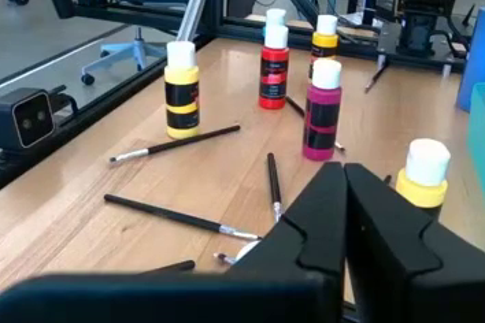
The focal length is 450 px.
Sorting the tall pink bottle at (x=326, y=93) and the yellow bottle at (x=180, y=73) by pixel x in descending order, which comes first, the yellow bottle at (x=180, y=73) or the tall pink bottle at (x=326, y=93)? the tall pink bottle
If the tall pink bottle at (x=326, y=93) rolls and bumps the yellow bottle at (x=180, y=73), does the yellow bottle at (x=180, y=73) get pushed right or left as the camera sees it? left
